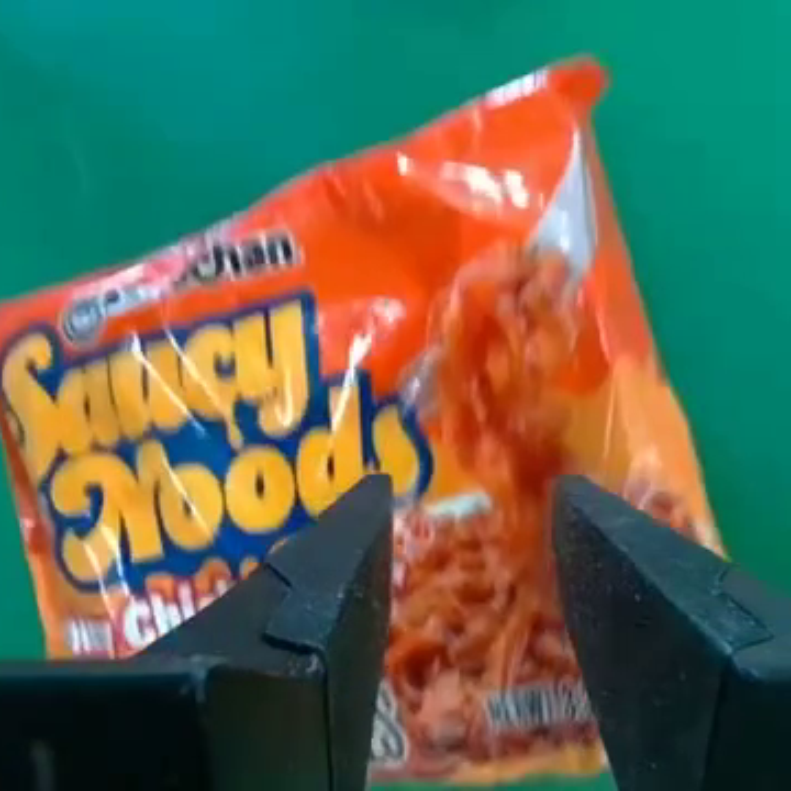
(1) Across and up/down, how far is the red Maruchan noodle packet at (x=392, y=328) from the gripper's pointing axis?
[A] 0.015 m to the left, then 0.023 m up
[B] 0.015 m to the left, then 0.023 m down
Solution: A
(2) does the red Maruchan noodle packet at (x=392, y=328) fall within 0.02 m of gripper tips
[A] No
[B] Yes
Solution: A
